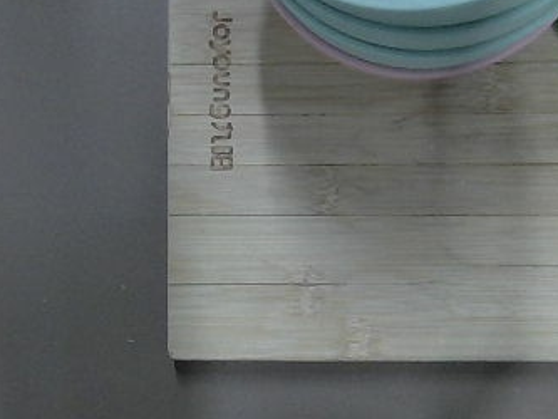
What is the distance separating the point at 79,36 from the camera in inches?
14.40

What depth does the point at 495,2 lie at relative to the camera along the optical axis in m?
0.23

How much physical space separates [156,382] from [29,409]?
60 mm

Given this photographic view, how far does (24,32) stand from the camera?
1.204 feet

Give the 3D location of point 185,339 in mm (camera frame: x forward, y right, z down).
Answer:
(344, -42, 58)

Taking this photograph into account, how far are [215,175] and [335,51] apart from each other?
0.294 feet

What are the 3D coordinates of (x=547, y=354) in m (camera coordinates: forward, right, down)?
(0.338, 0.119, 0.064)

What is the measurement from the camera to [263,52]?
0.35 meters

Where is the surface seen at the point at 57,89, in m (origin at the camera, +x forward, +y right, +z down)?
(0.364, -0.103, -0.055)

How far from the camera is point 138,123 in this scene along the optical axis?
1.186 ft

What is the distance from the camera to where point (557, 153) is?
1.128 ft

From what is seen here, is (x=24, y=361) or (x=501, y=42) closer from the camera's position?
(x=501, y=42)

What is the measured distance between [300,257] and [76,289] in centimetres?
10.5

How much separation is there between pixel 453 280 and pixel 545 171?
6.3 centimetres

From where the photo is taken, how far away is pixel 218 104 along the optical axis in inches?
13.82

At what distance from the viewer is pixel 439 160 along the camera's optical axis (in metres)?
0.35

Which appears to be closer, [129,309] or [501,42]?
[501,42]

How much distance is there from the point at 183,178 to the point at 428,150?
0.11 metres

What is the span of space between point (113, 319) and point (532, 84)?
8.53 inches

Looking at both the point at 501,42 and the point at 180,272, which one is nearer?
the point at 501,42

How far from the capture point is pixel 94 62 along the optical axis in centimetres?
36.4
